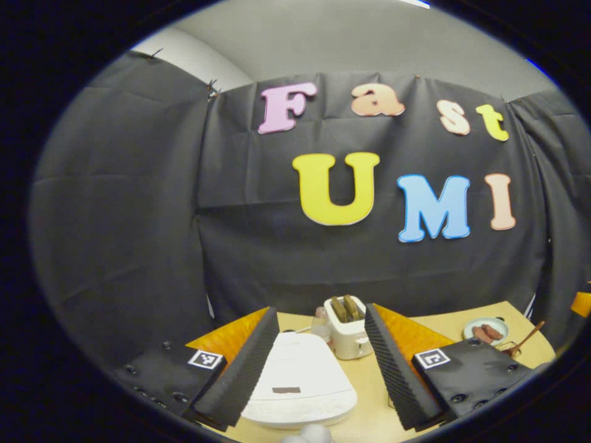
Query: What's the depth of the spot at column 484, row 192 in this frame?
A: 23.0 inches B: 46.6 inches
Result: A
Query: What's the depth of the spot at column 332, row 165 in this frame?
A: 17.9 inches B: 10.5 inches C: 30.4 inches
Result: C
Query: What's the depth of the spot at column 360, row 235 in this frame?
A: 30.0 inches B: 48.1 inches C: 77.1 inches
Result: A
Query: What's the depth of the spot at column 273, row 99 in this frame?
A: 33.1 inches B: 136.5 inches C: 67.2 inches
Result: A
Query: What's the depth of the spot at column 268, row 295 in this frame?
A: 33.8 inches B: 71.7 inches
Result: A
